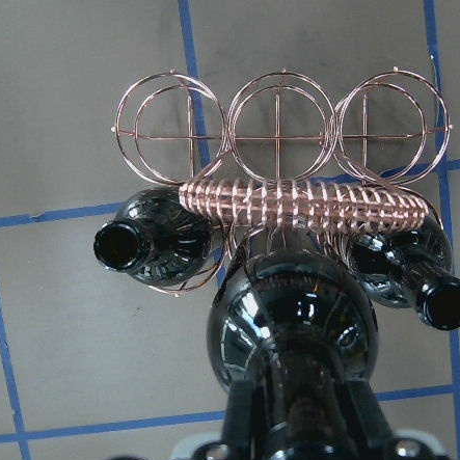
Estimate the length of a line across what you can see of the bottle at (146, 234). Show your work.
True size ≈ 6.9 cm
Endpoints: (119, 210), (192, 275)
Apparent size = √((192 - 119)² + (275 - 210)²) = 98 px
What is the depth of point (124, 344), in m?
0.517
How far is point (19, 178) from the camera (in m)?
0.495
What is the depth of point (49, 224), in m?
0.501
